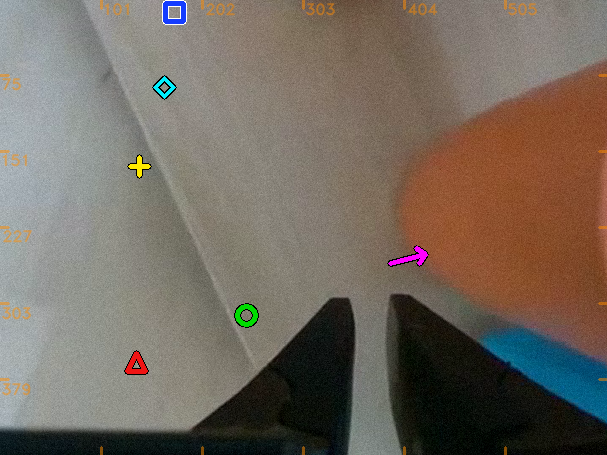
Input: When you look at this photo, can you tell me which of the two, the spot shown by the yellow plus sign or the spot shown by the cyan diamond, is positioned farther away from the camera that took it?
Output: spot shown by the yellow plus sign
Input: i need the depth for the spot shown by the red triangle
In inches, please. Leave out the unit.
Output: 8.5
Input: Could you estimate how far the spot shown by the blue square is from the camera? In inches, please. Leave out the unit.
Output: 6.9
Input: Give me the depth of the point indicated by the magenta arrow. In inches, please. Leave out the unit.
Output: 7.4
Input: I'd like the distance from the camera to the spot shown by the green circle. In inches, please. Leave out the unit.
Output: 7.4
